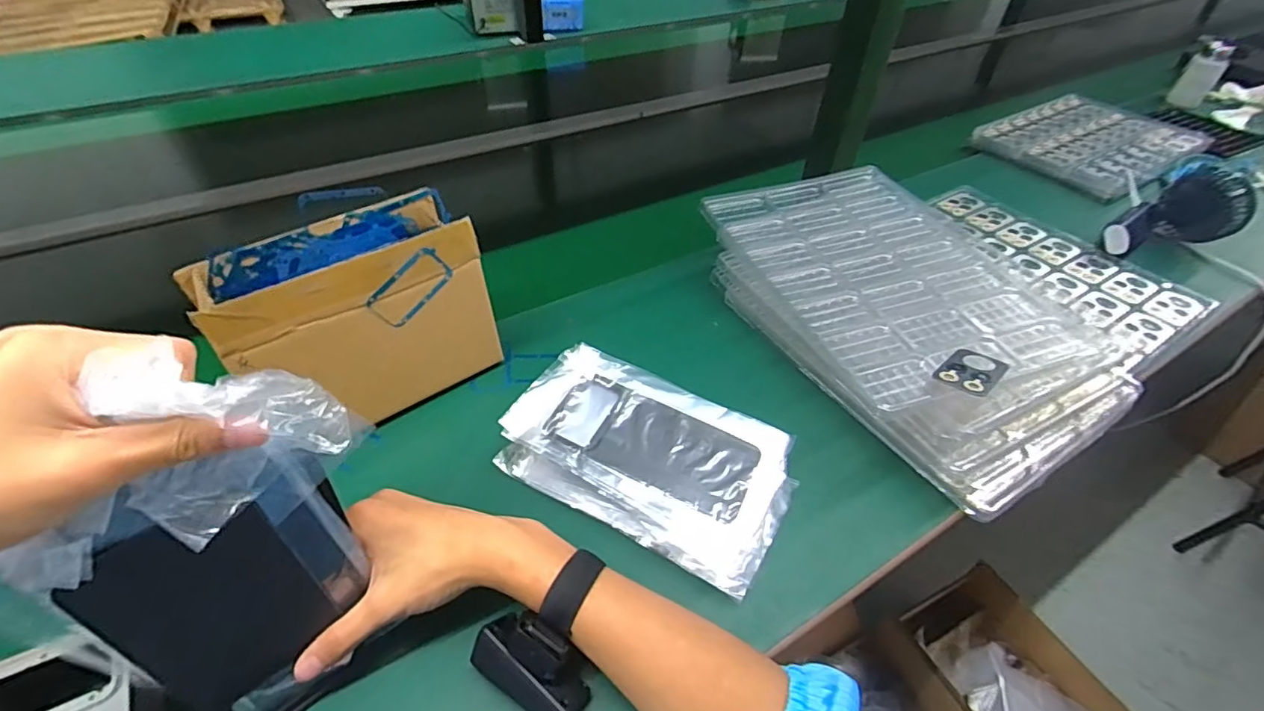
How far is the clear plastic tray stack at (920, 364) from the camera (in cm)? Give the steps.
Opposite edges: (707, 197), (1040, 485)
Physical span ~ 42.7 cm
Apparent span = sqrt((1040 - 707)**2 + (485 - 197)**2) = 440 px
Focal length ~ 550 px
Depth = focal length * physical span / apparent span = 550 * 42.7 / 440 = 53.4 cm
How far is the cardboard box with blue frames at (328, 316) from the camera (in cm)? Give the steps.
Opposite edges: (195, 329), (476, 235)
Physical span ~ 24.4 cm
Apparent span = sqrt((476 - 195)**2 + (329 - 235)**2) = 296 px
Depth = focal length * physical span / apparent span = 550 * 24.4 / 296 = 45.3 cm
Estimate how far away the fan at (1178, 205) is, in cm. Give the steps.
Opposite edges: (1101, 231), (1257, 204)
Physical span ~ 18.4 cm
Apparent span = sqrt((1257 - 1101)**2 + (231 - 204)**2) = 158 px
Depth = focal length * physical span / apparent span = 550 * 18.4 / 158 = 64.1 cm
